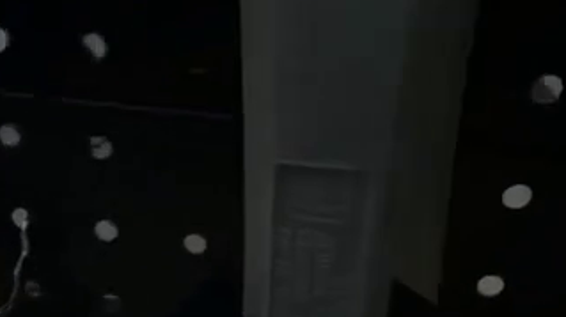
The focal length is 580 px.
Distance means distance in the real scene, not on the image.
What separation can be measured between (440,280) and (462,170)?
0.129ft

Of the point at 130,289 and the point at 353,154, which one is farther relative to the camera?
the point at 130,289

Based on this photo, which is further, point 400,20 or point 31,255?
point 31,255

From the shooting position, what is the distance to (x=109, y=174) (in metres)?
0.189

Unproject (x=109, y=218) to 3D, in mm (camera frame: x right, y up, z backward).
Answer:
(-61, -21, -197)

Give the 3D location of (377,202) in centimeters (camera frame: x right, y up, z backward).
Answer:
(1.2, -0.6, -7.6)

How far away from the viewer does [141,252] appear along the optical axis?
202mm

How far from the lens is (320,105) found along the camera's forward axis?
0.238ft

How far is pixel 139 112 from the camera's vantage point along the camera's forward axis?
0.176 metres

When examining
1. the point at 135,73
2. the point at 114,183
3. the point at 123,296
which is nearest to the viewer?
the point at 135,73

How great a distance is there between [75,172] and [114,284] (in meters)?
0.046

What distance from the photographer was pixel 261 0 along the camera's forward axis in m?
0.069

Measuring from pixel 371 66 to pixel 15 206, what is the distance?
6.59 inches

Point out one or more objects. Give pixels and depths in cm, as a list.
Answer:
- pale bar (355, 89): 7.2 cm

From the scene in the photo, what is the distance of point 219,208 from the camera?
0.618 ft

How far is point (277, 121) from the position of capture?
0.074 m

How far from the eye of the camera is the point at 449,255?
17.8cm

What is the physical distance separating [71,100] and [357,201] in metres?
0.129
